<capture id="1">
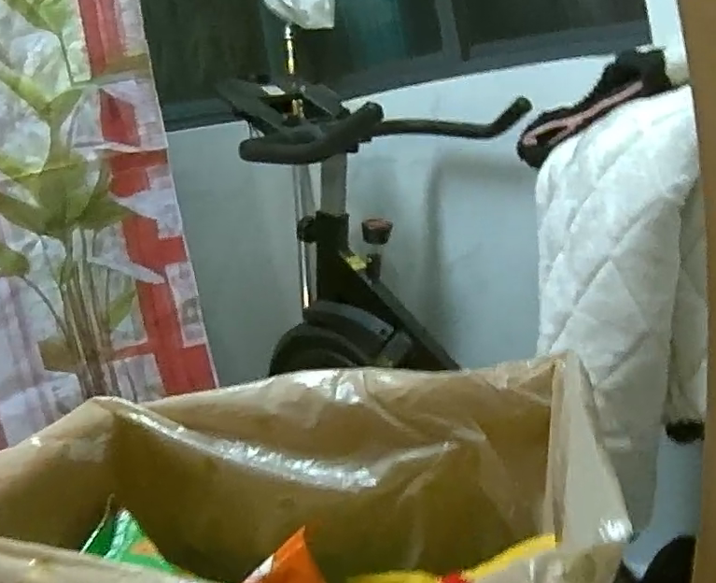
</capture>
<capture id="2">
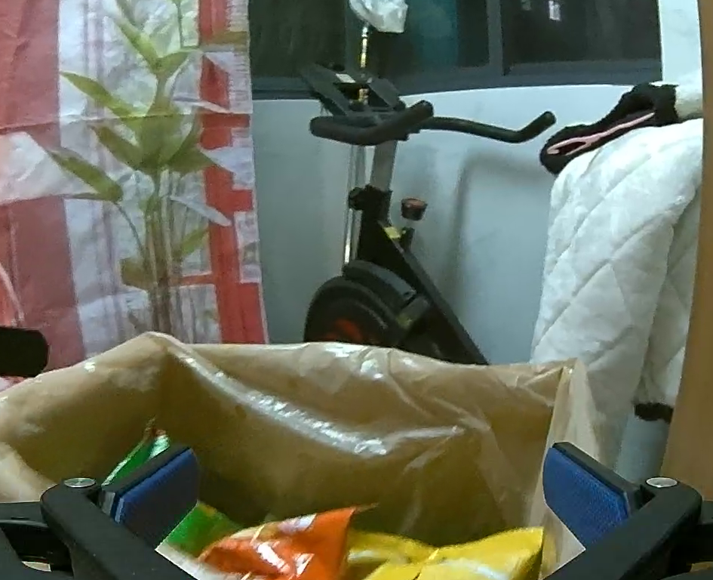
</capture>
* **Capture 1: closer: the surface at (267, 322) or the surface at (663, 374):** The surface at (663, 374)
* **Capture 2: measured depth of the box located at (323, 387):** 358 millimeters
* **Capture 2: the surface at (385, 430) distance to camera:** 344 millimeters
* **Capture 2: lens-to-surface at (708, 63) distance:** 397 millimeters
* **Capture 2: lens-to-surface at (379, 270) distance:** 1278 millimeters
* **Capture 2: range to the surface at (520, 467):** 312 millimeters
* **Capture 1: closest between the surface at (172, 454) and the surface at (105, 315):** The surface at (172, 454)
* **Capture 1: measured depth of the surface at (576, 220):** 766 millimeters
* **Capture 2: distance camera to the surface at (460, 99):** 1384 millimeters
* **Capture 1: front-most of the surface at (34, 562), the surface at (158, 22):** The surface at (34, 562)
